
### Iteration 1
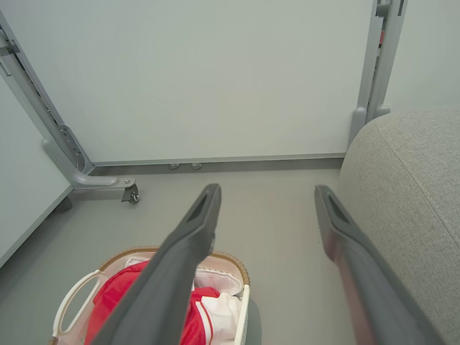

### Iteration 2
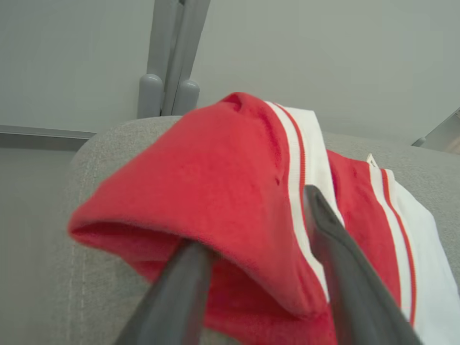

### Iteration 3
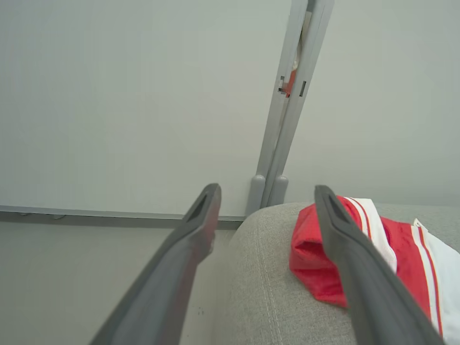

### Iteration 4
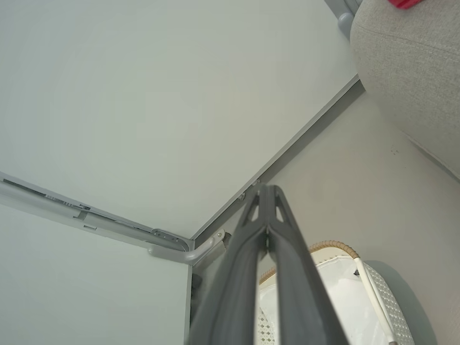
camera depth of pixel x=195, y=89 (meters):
0.668
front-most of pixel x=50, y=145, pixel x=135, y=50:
pixel x=135, y=50
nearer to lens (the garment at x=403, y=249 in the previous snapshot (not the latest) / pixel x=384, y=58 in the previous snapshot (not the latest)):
garment at x=403, y=249 in the previous snapshot (not the latest)
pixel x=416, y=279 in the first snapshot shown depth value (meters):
0.224
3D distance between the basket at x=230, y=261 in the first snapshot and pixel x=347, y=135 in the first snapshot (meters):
0.547
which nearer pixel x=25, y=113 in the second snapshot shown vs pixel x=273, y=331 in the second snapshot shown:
pixel x=273, y=331 in the second snapshot shown
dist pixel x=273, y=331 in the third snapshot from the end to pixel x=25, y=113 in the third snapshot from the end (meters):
0.566
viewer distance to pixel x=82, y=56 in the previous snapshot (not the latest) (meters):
0.490
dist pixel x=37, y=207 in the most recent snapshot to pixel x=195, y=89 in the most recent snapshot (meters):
0.605
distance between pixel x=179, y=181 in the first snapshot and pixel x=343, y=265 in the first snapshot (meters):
0.859
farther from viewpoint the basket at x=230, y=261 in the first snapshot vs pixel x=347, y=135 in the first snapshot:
pixel x=347, y=135 in the first snapshot
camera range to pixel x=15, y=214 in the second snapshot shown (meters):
0.448
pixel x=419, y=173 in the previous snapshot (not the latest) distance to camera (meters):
0.691
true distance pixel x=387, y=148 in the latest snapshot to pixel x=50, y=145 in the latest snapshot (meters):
0.944
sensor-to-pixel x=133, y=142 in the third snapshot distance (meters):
0.593
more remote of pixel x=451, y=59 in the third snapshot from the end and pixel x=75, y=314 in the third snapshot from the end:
pixel x=451, y=59 in the third snapshot from the end
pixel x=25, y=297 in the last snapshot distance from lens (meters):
0.595
